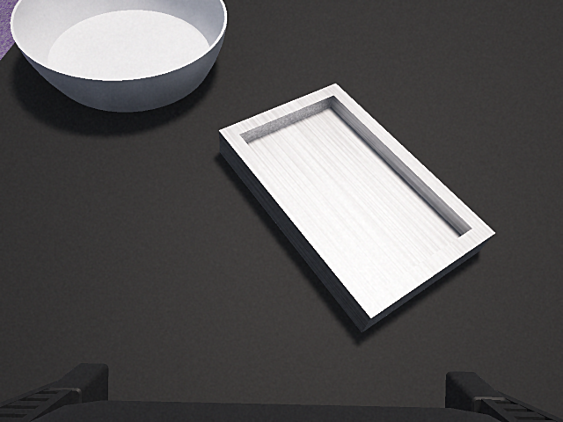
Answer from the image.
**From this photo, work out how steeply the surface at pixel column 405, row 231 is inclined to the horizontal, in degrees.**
0 degrees

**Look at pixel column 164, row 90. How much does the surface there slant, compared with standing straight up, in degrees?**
19 degrees

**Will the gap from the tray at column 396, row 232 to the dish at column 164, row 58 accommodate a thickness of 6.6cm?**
no

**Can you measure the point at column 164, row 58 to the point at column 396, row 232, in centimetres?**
16.3cm

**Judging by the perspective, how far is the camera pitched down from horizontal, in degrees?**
54 degrees

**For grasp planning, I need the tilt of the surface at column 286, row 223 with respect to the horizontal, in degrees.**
90 degrees

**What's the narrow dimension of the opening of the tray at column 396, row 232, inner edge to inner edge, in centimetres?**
5.7cm

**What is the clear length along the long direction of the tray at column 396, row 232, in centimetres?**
9.6cm

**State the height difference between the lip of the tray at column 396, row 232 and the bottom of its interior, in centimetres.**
0.8cm

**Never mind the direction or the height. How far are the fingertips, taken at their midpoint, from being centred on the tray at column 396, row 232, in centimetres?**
10.2cm

